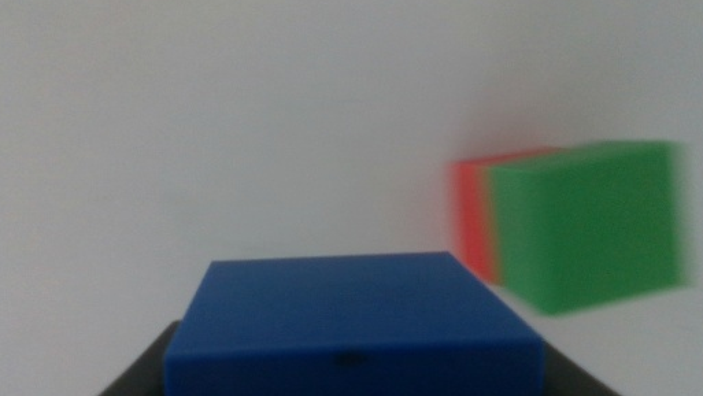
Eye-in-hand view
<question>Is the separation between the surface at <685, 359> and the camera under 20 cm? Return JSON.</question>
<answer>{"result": false}</answer>
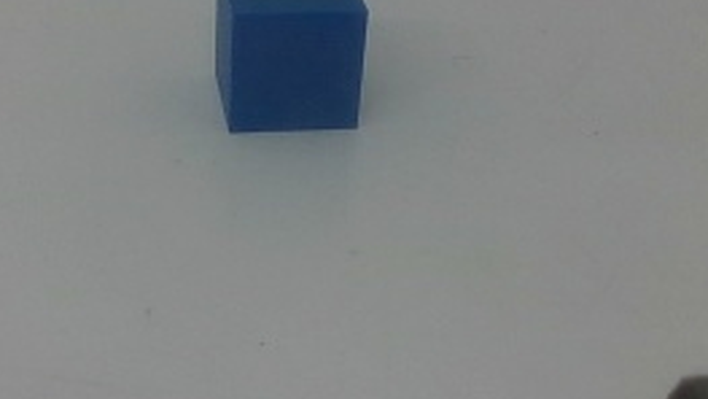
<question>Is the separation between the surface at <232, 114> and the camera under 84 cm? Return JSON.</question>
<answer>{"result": true}</answer>
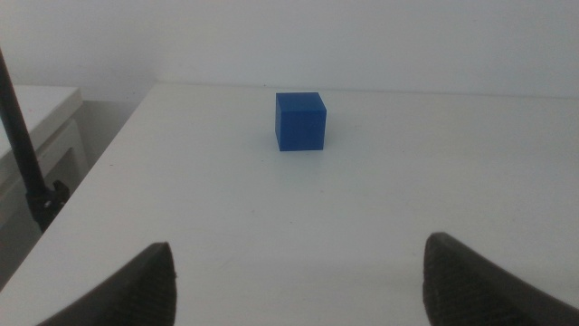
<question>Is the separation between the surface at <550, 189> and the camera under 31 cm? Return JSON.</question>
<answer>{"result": false}</answer>
